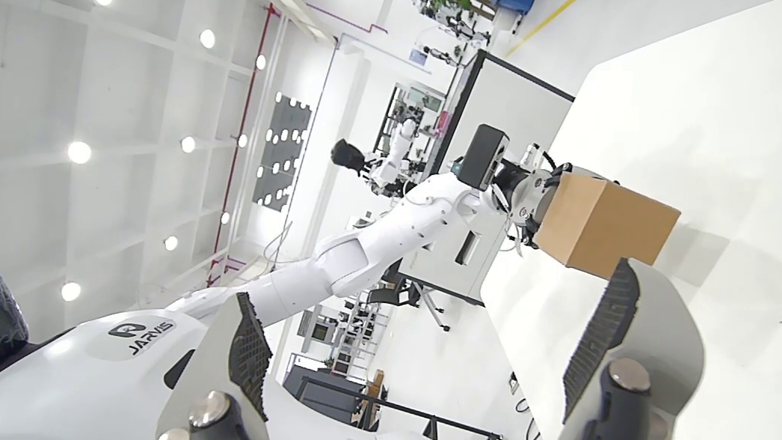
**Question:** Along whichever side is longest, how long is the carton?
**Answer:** 11.5 centimeters

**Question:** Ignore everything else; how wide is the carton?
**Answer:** 8.1 centimeters

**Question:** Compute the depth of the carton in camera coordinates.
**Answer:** 31.1 centimeters

